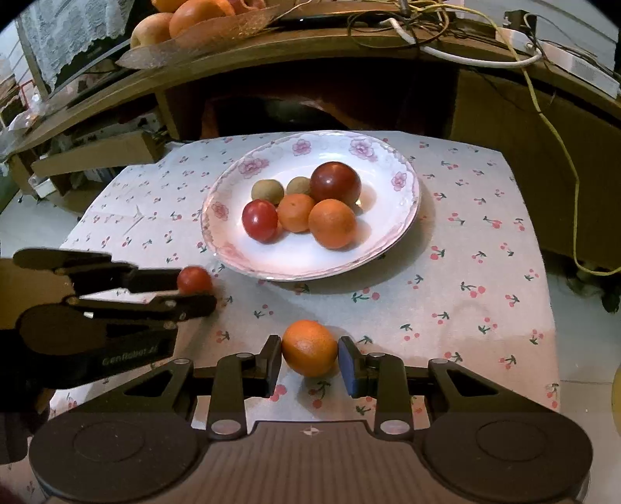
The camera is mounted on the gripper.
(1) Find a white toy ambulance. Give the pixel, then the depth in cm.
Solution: I can't find the white toy ambulance in this picture.
(2) Distance of the point at <267, 473> relative to the point at <481, 116>? No need to be exact. Reply in plain English.
Solution: From the point at <481, 116> to the point at <267, 473> it is 37 centimetres.
(3) I need the actual distance from the point at <384, 242> to the orange at pixel <309, 348>, not the on-screen one. No need to be exact. Reply in plain English.
Solution: Measured in 3D, the distance from the point at <384, 242> to the orange at pixel <309, 348> is 9 centimetres.
(4) Does this frame include the wooden desk?
Solution: yep
